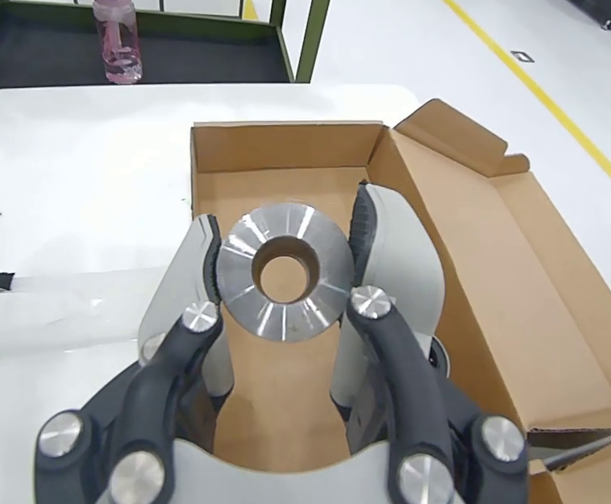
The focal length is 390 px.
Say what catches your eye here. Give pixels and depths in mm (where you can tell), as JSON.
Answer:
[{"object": "pink bottle", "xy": [115, 23], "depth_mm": 675}, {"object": "shiny metal ring", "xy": [246, 272]}]

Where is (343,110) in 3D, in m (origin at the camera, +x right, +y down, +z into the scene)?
(0.051, -0.197, 0.526)

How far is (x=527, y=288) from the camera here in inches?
15.76

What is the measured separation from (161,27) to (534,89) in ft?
6.182

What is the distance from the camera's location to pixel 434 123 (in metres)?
0.435

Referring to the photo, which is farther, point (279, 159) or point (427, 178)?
point (279, 159)

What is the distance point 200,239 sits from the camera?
0.111 meters

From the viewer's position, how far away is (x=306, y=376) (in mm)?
334

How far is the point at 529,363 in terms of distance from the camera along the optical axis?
1.034 ft

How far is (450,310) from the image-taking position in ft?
1.115

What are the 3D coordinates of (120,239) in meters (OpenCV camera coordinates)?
(-0.185, -0.011, 0.377)

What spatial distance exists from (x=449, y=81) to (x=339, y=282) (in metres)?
1.990

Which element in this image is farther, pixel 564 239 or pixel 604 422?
pixel 564 239

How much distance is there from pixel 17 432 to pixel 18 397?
0.026 metres

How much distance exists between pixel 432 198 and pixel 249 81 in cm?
60.7

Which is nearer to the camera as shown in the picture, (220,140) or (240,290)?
(240,290)

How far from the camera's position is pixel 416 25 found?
207.4 centimetres

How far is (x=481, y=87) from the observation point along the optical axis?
5.929ft
